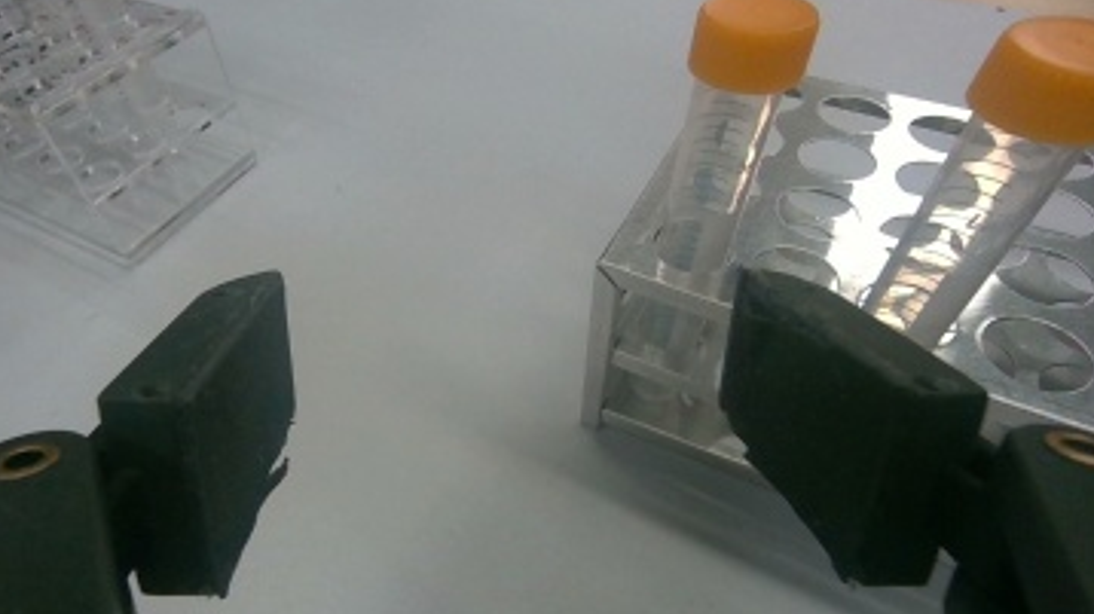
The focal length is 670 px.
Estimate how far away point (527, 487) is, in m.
0.201
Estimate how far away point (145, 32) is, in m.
0.257
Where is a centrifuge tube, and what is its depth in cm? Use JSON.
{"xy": [1040, 90], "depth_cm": 9.7}
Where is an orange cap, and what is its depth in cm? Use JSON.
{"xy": [756, 22], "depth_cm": 11.5}
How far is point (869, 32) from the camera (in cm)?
34.8
